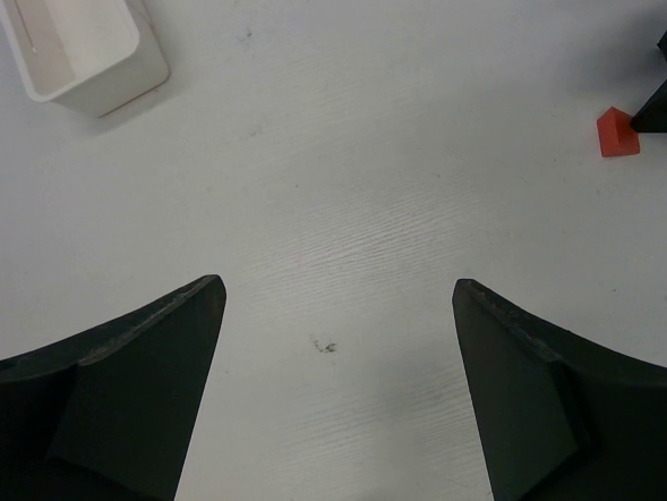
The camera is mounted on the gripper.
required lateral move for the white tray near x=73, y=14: left
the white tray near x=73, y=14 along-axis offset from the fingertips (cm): 33.2
